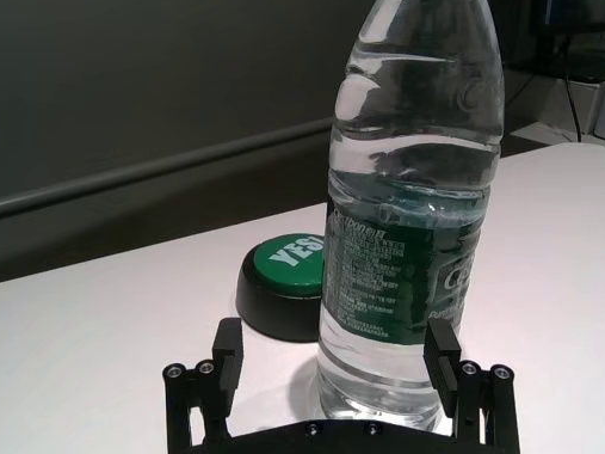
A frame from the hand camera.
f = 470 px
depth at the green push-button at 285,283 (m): 0.274
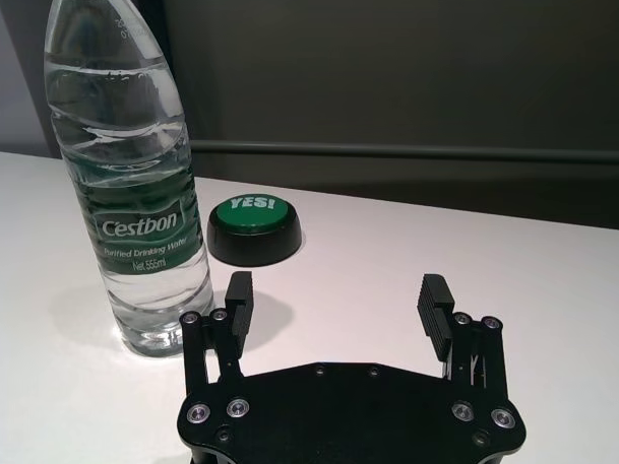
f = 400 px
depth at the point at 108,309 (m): 0.310
